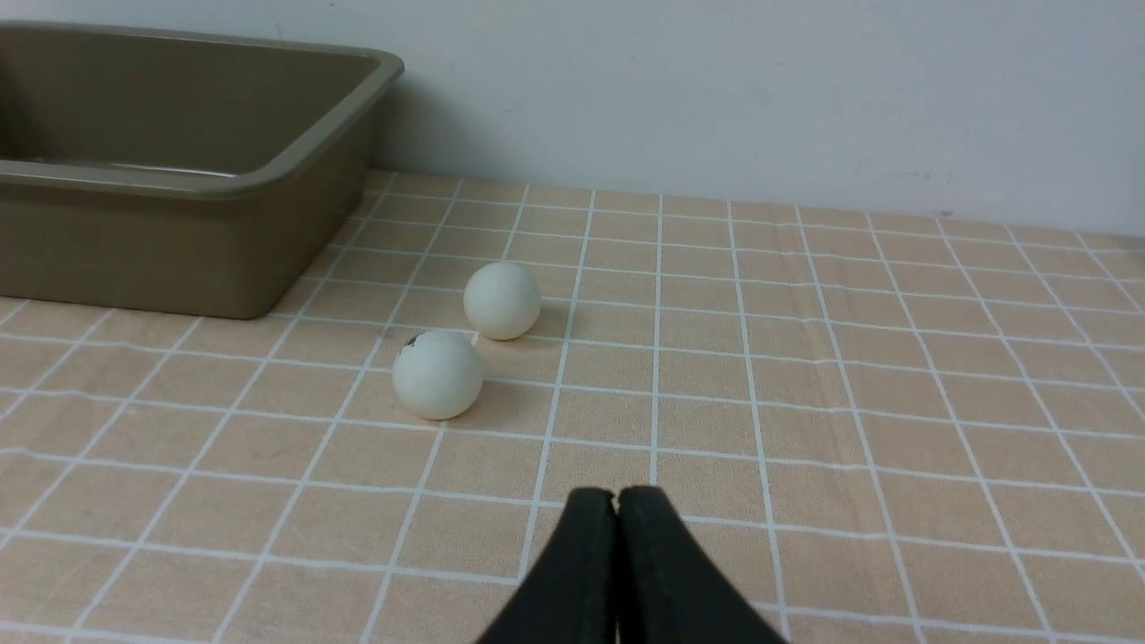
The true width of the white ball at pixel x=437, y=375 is 3.9 cm.
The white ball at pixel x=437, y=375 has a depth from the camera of 34.9 cm.
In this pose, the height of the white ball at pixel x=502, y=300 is 3.8 cm.
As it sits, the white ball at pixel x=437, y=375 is 3.9 cm tall.
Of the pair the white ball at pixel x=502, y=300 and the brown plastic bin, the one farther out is the brown plastic bin.
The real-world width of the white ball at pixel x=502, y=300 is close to 3.9 cm.
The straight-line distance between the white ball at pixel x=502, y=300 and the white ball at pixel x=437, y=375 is 6.8 cm.
